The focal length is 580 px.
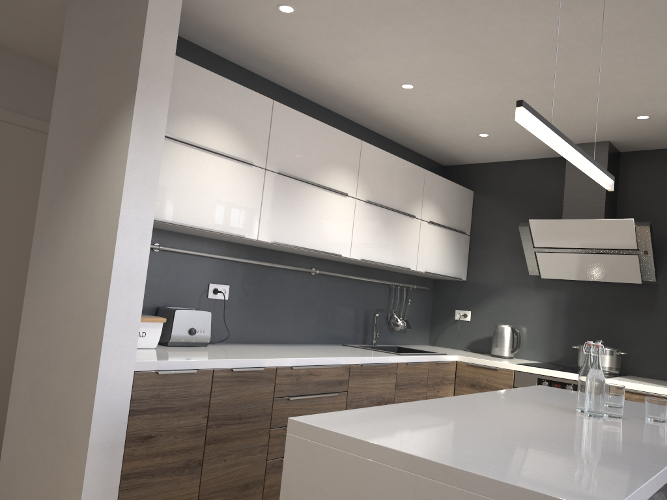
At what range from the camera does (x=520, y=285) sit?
4.73 m

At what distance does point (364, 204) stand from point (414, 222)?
2.09 ft

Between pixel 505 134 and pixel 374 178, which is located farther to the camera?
pixel 505 134

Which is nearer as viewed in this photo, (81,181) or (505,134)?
(81,181)

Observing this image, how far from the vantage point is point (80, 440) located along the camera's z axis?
220 cm

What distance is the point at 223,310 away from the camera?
11.2 ft

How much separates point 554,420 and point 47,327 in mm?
2073

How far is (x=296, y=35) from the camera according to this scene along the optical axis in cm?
297

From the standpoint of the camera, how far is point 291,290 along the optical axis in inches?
151

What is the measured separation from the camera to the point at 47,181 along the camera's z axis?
2.69 metres

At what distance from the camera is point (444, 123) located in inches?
162

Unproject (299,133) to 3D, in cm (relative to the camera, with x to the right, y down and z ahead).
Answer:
(-20, -68, 339)

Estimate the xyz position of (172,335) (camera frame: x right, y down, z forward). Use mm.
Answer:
(-816, 434, 2923)

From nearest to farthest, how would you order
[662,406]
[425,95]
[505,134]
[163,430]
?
[662,406]
[163,430]
[425,95]
[505,134]

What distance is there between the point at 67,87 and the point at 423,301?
339 cm

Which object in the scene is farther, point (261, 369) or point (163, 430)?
point (261, 369)

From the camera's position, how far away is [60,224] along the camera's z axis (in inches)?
100

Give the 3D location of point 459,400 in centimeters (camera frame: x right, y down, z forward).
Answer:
(47, 56, 216)

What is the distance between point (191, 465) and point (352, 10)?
2.17 meters

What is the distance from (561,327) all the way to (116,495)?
3.45 meters

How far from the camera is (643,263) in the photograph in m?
4.00

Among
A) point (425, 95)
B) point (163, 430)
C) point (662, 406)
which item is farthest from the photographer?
point (425, 95)

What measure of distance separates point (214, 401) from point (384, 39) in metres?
1.94
